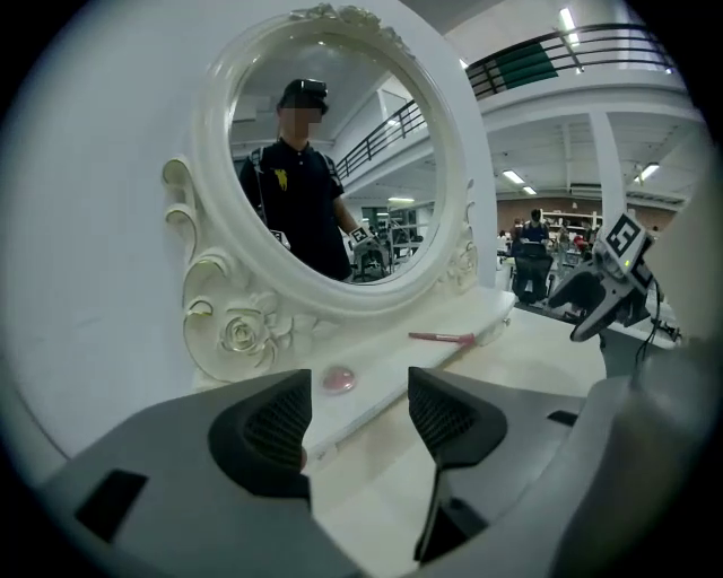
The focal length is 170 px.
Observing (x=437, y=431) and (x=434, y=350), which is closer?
(x=437, y=431)

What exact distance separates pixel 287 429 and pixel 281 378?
2.5cm

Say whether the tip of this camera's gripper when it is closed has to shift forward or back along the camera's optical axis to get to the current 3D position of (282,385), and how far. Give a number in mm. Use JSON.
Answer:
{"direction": "back", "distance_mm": 40}

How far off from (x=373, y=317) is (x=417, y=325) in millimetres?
110

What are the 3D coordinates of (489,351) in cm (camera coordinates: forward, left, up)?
(33.4, -30.8, -15.3)

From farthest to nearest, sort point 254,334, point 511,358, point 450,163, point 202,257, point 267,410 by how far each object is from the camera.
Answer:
point 450,163 → point 511,358 → point 254,334 → point 202,257 → point 267,410

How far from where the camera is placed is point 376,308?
0.288 m

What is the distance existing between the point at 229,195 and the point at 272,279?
0.375 ft

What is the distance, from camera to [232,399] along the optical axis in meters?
0.050

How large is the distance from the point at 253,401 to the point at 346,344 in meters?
0.241

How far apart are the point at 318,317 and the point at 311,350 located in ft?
0.185

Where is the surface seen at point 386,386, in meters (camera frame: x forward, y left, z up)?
(0.207, -0.037, -0.132)

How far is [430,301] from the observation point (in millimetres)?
383

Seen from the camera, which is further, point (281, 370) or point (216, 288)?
point (281, 370)

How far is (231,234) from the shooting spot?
0.166 metres

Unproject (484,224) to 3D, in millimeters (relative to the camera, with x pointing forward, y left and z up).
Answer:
(530, -462, 234)

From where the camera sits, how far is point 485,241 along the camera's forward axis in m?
0.555

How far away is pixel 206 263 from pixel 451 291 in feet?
1.614

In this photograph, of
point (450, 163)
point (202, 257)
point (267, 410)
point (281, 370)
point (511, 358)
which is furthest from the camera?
point (450, 163)

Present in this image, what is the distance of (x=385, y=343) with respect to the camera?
298 mm

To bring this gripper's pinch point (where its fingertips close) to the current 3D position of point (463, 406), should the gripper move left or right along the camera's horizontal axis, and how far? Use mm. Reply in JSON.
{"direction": "right", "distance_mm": 31}

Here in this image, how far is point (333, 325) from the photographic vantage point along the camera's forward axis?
269mm

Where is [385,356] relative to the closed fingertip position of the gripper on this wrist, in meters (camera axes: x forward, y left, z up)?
(0.156, -0.035, -0.060)

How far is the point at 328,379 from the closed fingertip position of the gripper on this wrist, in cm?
15.3

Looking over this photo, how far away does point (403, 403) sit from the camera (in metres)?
0.263

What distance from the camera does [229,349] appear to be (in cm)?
18.1

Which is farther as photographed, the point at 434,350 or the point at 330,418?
the point at 434,350
